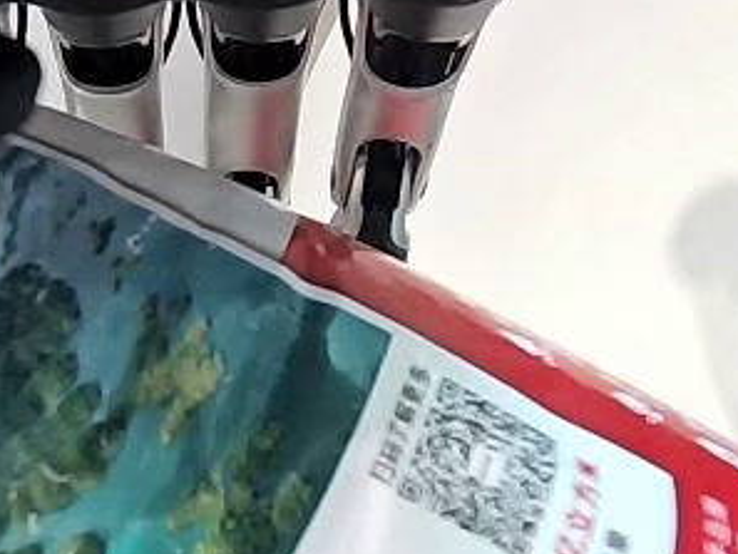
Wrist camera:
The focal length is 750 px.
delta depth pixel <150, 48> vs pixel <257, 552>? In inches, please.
2.0

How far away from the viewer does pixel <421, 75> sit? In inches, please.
5.0

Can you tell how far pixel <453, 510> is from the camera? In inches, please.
3.0

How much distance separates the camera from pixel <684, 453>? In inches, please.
3.5

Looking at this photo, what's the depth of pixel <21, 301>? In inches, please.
2.8

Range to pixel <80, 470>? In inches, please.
2.7

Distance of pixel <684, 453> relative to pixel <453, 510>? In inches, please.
1.1

